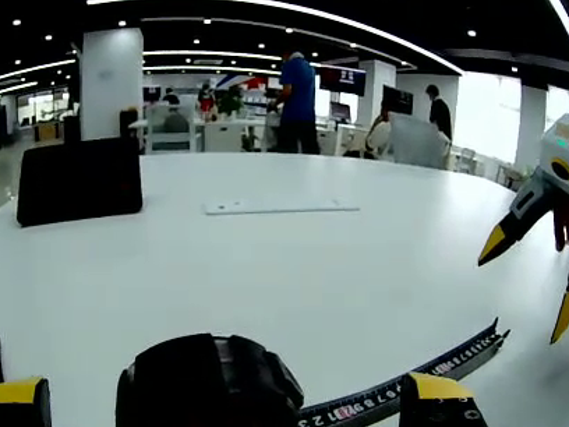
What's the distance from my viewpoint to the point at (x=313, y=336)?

around 237 mm

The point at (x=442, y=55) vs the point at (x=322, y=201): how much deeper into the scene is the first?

around 4228 mm

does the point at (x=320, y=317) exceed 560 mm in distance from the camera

nope

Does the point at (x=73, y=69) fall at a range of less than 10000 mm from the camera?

yep

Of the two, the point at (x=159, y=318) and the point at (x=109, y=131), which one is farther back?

the point at (x=109, y=131)

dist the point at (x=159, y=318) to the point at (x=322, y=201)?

around 426 mm

